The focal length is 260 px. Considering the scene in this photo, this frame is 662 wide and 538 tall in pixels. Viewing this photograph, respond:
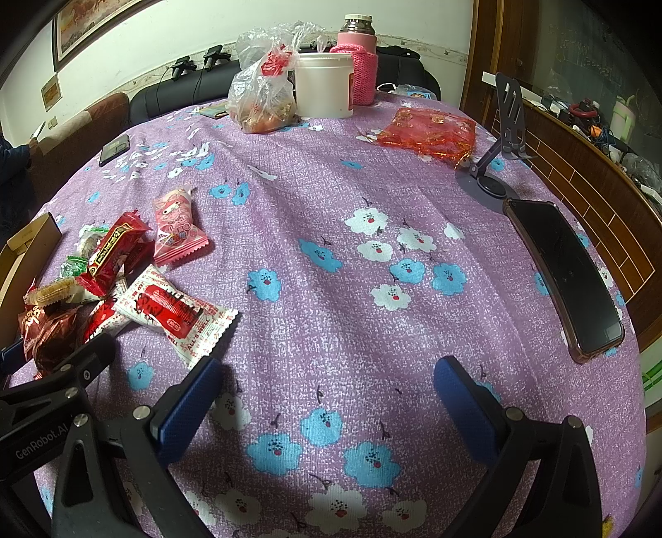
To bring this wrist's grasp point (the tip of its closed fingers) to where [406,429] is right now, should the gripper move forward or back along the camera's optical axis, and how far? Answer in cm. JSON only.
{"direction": "back", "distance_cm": 3.6}

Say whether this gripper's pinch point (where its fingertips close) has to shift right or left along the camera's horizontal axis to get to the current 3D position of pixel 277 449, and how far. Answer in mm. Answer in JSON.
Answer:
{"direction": "left", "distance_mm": 22}

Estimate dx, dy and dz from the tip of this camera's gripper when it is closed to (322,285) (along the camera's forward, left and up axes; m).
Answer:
(0.008, 0.003, 0.037)

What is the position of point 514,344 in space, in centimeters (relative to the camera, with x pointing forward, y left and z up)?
(11.3, -10.7, -3.3)

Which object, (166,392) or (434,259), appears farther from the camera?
(434,259)

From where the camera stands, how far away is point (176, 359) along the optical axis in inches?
4.49

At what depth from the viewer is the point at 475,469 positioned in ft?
0.25

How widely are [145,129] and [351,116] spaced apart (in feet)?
1.63

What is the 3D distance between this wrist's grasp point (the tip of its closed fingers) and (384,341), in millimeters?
30

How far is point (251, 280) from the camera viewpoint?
0.468ft

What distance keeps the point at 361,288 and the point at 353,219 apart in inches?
2.33

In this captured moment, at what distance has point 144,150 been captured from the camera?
303 mm

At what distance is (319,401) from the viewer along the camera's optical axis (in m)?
0.10

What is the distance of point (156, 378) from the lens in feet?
0.35

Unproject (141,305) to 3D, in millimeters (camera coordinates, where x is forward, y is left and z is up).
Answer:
(110, 98, -10)

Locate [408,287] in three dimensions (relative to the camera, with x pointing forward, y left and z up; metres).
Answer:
(0.139, -0.047, -0.001)

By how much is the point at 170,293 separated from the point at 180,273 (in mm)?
38

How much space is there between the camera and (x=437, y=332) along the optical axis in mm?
121

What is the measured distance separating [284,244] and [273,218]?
25mm

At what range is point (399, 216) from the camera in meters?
0.17

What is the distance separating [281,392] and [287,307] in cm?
4.4

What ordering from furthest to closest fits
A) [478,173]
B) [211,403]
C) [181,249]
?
[478,173] → [181,249] → [211,403]

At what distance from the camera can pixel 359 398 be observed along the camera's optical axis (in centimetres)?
10.3

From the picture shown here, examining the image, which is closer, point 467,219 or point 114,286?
point 114,286

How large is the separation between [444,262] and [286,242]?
3.91 inches

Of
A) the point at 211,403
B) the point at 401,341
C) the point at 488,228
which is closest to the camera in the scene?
the point at 211,403

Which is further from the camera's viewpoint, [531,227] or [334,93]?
[334,93]
